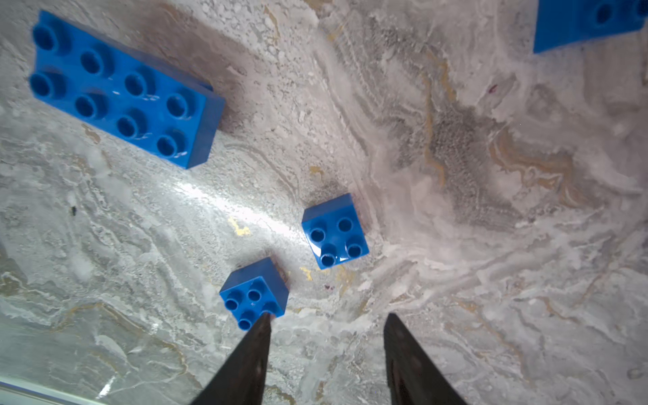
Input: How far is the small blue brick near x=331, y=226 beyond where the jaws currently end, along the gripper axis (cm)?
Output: The small blue brick near x=331, y=226 is 5 cm ahead.
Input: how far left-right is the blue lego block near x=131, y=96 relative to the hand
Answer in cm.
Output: Roughly 7 cm left for the blue lego block near x=131, y=96.
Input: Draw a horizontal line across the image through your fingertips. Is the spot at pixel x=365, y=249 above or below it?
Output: The spot at pixel x=365, y=249 appears above the fingertips in the image.
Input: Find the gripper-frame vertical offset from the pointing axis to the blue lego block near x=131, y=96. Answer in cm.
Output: The TCP, moving up or down in gripper coordinates to center on the blue lego block near x=131, y=96, needs to go 8 cm up.
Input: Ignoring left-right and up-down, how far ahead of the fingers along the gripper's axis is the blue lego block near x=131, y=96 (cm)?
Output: About 3 cm, forward only.
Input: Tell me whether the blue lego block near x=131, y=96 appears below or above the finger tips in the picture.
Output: The blue lego block near x=131, y=96 appears above the finger tips in the picture.
